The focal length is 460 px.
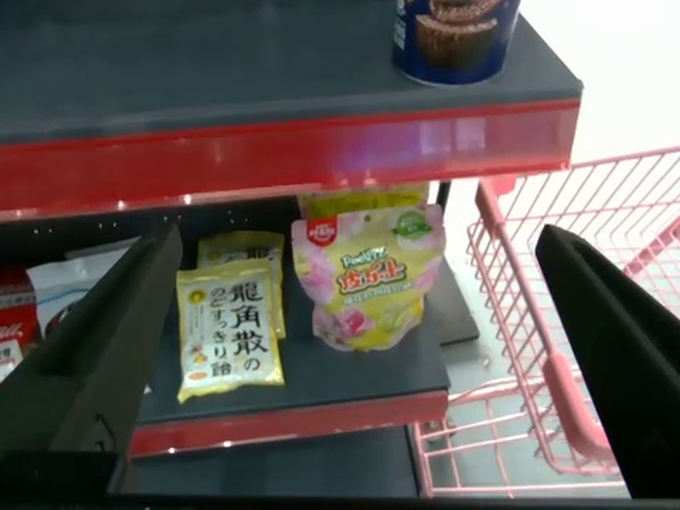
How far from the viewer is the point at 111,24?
0.322 m

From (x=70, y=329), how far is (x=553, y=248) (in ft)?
0.360

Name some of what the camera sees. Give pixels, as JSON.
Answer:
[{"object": "pink cart", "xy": [642, 156]}]

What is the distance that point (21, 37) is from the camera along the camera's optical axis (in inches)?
12.34

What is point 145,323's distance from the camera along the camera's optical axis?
96 millimetres

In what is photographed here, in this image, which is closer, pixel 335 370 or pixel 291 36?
pixel 291 36

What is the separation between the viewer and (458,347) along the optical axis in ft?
3.962

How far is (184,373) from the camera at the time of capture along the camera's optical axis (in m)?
0.575

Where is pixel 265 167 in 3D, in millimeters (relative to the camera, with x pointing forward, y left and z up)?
(250, 40, 47)

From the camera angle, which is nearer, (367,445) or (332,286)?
(332,286)

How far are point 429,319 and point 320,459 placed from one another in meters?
0.421

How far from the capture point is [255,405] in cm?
56.8

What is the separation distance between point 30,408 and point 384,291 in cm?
50.0

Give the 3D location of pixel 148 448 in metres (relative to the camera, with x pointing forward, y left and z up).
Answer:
(0.566, 0.239, -0.242)

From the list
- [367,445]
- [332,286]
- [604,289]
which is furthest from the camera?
[367,445]

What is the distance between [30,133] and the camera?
9.14 inches

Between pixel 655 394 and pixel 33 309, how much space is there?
700 millimetres

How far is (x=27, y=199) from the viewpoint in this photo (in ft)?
0.777
